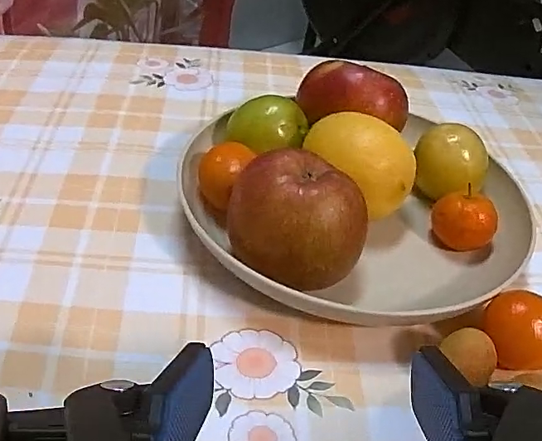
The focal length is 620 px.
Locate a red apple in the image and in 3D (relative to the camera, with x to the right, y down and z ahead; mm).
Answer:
(353,94), at (47, -72, 349)

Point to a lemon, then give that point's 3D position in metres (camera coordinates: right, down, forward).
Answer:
[361,161], at (0.045, -0.030, 0.308)

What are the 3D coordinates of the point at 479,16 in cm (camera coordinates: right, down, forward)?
(45.7, -45.0, 126.6)

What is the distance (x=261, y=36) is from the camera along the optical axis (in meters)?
1.682

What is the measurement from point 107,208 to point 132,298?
0.071m

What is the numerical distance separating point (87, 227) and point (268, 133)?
110 mm

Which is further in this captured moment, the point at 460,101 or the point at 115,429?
the point at 460,101

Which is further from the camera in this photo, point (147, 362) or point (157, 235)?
point (157, 235)

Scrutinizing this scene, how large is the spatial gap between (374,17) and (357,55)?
0.126 metres

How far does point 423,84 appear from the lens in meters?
0.515

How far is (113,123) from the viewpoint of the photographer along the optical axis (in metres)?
0.403

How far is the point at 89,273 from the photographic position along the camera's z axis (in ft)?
0.961

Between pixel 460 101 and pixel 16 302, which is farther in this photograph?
pixel 460 101

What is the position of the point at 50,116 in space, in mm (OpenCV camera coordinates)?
(-151, -71, 404)

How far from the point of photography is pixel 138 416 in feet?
0.322

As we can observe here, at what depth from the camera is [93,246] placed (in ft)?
1.012

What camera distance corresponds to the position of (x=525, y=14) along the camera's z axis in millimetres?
1003

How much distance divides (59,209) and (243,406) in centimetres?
15.6

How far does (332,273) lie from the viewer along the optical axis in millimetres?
276

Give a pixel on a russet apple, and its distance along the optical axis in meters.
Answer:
[297, 219], 0.265 meters
